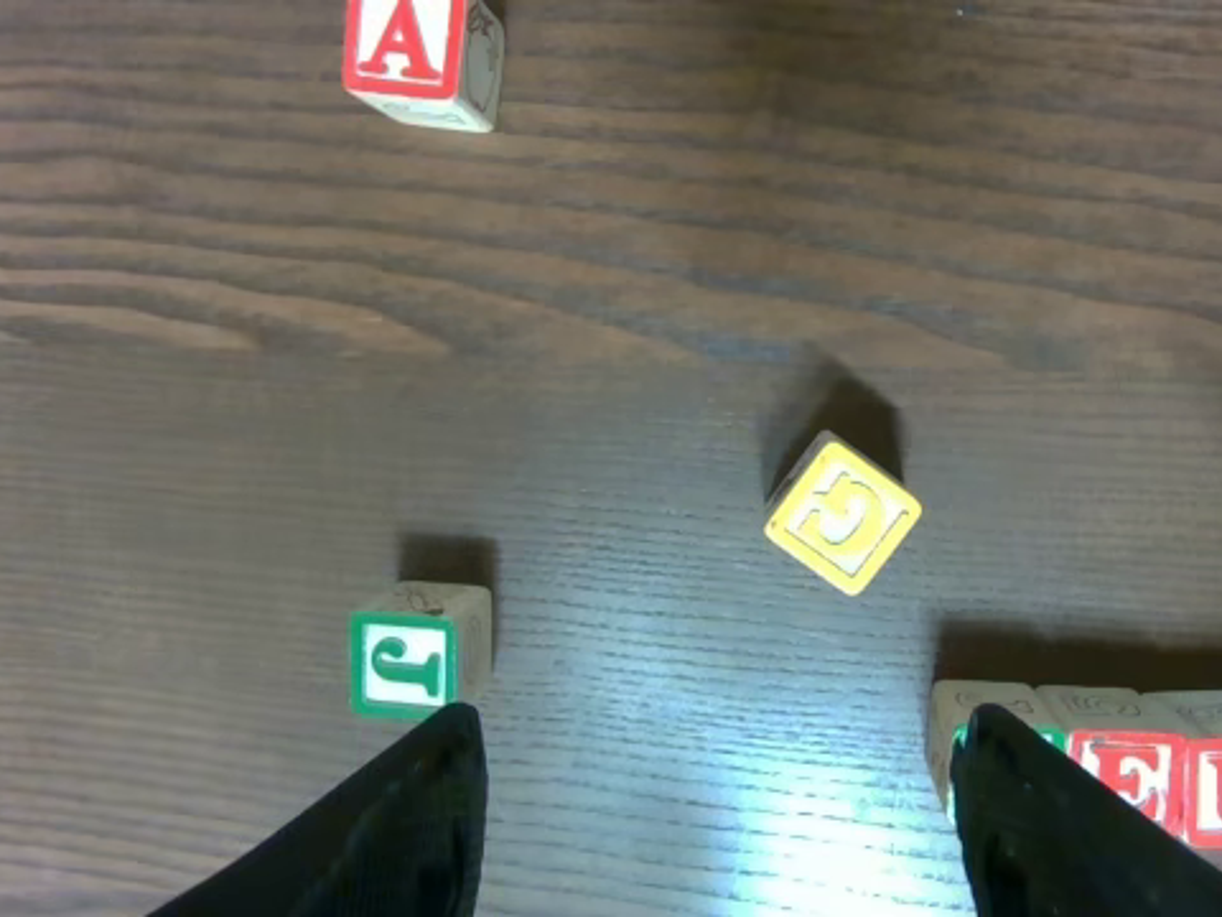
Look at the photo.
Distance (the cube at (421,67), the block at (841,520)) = 155 mm.
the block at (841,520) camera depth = 212 mm.
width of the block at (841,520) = 33 mm.
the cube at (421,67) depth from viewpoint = 204 mm.
